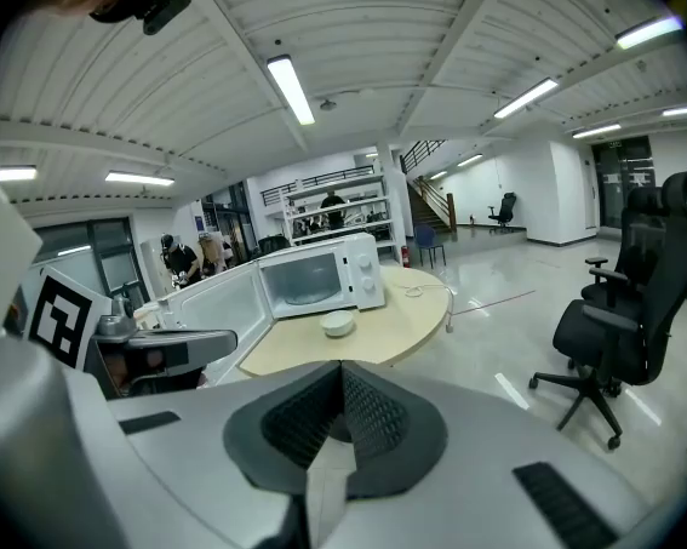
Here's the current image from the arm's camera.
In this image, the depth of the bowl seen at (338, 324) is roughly 0.52 m.
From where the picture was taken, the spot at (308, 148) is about 3.31 m away.
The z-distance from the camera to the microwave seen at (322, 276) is 0.76 m.
